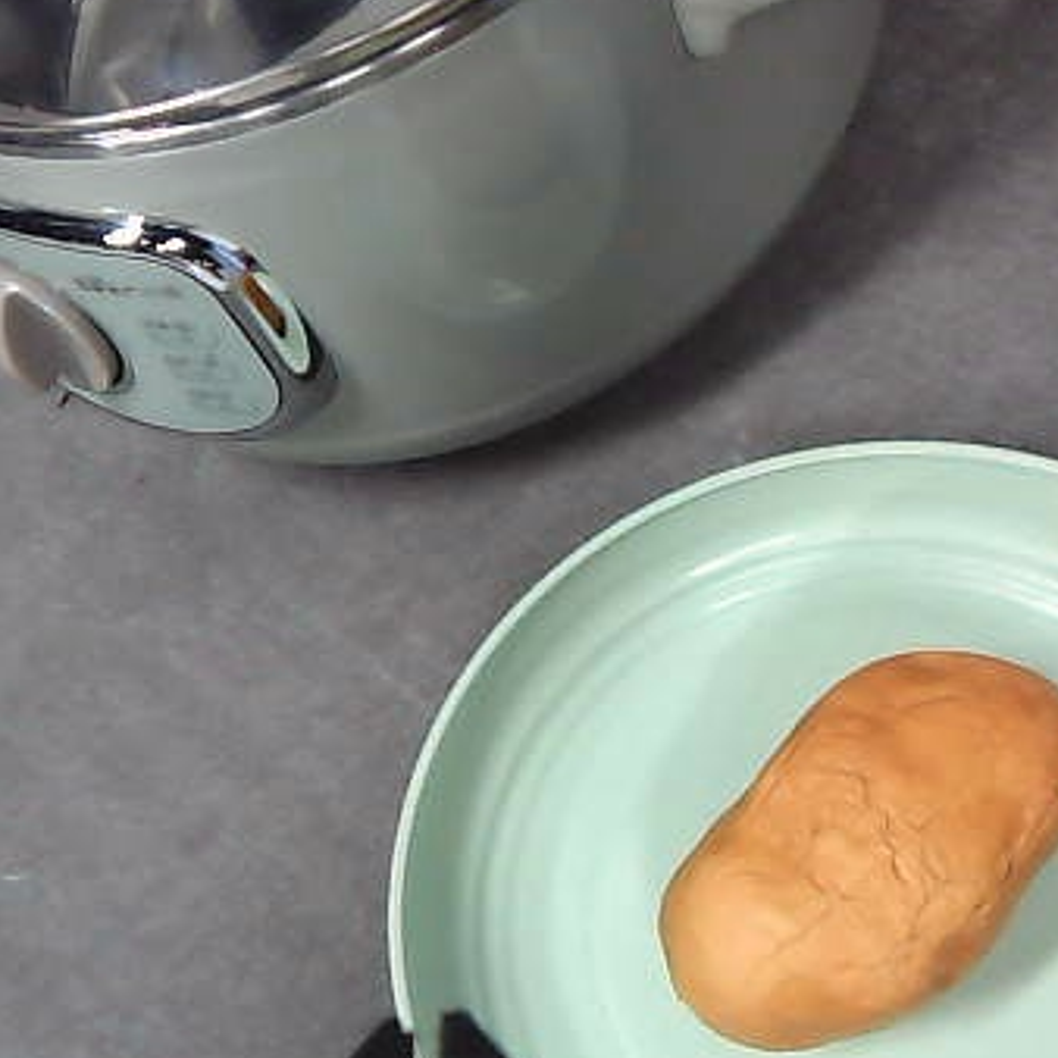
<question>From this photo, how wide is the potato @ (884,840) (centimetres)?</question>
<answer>5.0 cm</answer>
